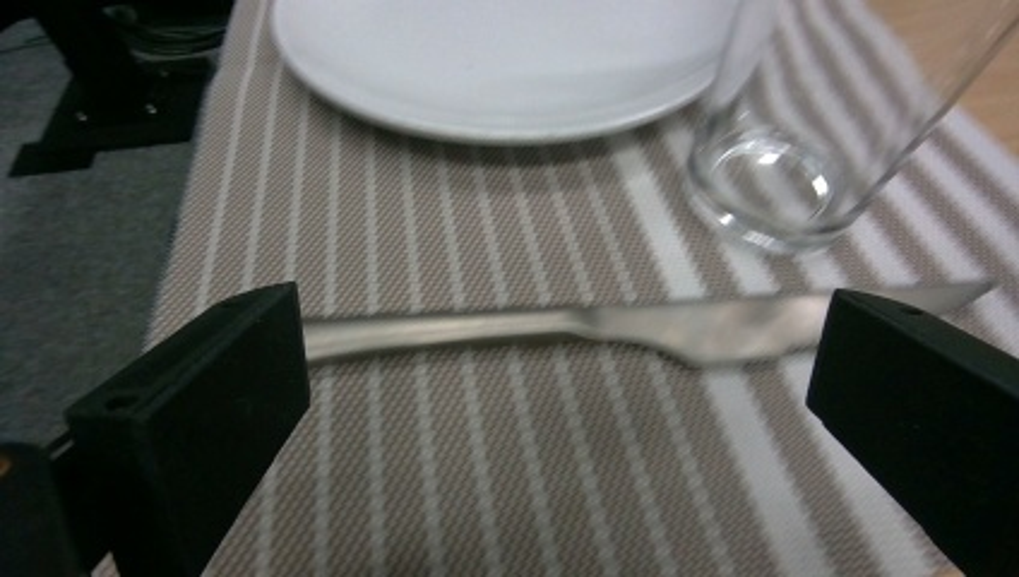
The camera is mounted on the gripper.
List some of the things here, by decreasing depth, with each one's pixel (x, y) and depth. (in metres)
- white plate: [448, 70]; 0.216 m
- silver table knife: [739, 330]; 0.146 m
- clear drinking glass: [811, 106]; 0.130 m
- striped placemat: [568, 457]; 0.129 m

